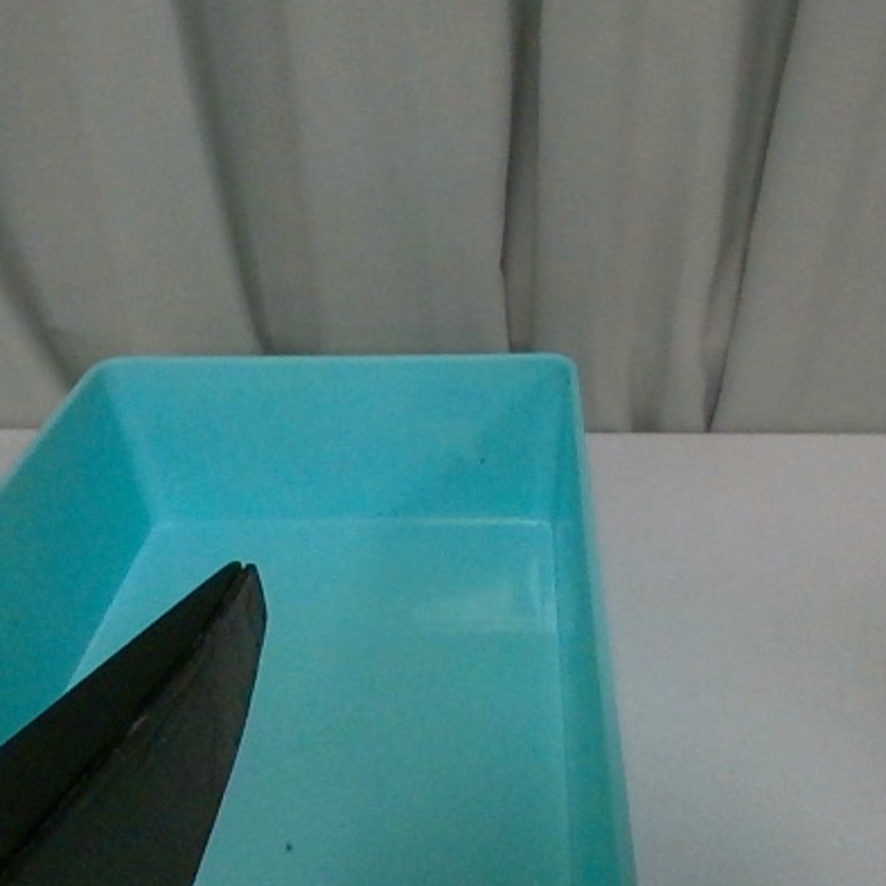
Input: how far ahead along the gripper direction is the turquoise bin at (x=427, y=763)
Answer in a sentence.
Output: Looking down the gripper's axis, the fingertips are behind the turquoise bin at (x=427, y=763) by 162 millimetres.
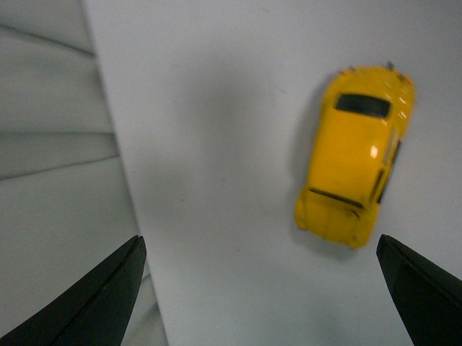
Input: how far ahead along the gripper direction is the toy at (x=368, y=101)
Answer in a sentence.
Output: Looking down the gripper's axis, the fingertips are behind the toy at (x=368, y=101) by 61 millimetres.
